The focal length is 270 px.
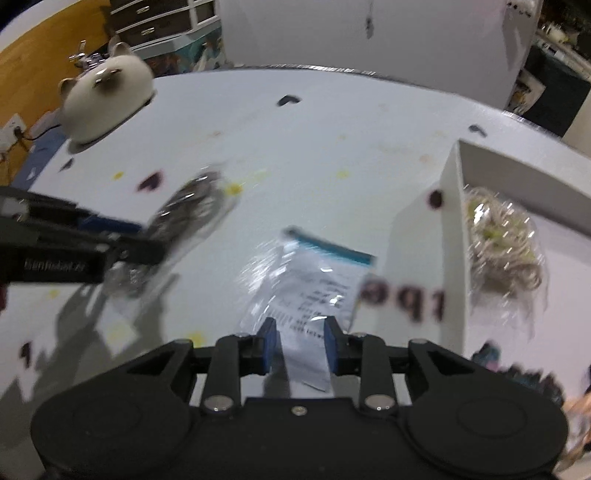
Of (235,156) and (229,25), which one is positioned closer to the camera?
(235,156)

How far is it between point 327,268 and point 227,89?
0.325 metres

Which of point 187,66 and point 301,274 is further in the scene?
point 187,66

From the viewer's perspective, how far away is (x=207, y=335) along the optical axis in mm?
180

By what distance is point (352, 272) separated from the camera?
0.651ft

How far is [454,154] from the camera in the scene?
0.196 m

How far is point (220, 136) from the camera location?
0.287m

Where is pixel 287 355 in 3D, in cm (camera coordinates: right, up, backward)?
(-0.8, -6.0, -15.9)

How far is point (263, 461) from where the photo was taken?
3.9cm

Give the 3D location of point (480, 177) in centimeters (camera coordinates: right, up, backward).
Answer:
(17.5, 7.7, -21.9)

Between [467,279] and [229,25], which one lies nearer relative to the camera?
[467,279]

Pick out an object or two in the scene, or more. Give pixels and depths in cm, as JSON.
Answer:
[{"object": "paper label", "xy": [314, 273], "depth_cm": 19.8}, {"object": "white box", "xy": [454, 258], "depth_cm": 17.2}]

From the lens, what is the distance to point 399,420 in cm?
5.0

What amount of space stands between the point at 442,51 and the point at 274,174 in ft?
3.088

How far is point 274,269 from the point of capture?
0.665 ft

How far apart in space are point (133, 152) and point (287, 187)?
22.4 centimetres

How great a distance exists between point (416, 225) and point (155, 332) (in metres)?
0.228

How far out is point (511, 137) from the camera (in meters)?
0.289
